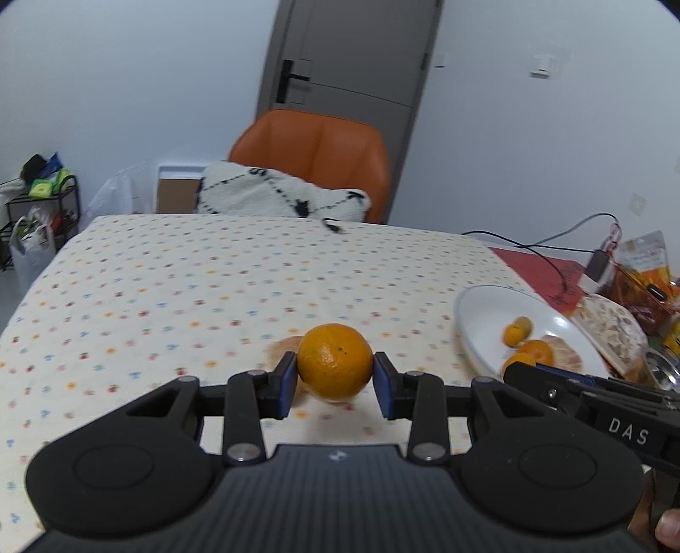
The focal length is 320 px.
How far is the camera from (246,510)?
42mm

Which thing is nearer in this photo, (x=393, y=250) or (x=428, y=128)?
(x=393, y=250)

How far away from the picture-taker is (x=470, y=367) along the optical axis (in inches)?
10.93

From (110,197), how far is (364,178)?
3.717 ft

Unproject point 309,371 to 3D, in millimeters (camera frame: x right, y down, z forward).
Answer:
(-12, 39, 136)

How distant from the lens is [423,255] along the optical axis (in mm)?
480

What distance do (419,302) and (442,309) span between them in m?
0.030

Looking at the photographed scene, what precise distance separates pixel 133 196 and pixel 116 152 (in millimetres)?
334

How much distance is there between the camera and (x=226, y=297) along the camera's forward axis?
0.966 feet

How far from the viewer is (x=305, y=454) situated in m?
0.059

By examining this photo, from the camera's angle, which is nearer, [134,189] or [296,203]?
[296,203]

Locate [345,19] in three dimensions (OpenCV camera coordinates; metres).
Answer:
(0.042, -1.344, 1.187)

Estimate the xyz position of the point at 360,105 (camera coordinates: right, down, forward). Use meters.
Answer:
(0.123, -0.951, 1.489)

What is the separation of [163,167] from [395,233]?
139.3cm

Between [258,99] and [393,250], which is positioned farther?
[258,99]

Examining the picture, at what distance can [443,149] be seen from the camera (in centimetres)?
139.8

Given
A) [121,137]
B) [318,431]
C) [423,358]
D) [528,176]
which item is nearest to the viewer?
[318,431]

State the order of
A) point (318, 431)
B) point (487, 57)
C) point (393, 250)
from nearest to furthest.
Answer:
point (318, 431)
point (393, 250)
point (487, 57)

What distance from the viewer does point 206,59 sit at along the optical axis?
114.6 centimetres

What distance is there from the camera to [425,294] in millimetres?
377

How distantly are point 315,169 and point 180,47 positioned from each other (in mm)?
1069

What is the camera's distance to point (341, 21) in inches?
46.83

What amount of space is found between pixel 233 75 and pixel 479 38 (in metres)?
1.196
